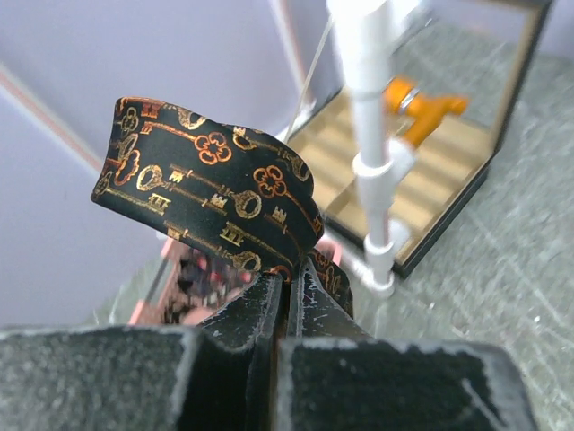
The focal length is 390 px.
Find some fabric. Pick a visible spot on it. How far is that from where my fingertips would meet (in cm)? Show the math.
Where the fingertips would meet: at (293, 263), depth ≈ 14.9 cm
Fabric: at (200, 177), depth ≈ 10.9 cm
Ahead = object depth - fingertip depth = 10.9 - 14.9 = -4.0 cm
Right of the fingertips ≈ -2.5 cm
Down from the fingertips ≈ -2.9 cm
Total distance = √(ahead² + right² + down²) = √((-4.0)² + (-2.5)² + (-2.9)²) = 5.5 cm
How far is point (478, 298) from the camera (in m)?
0.574
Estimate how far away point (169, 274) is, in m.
0.658
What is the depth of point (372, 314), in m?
0.595
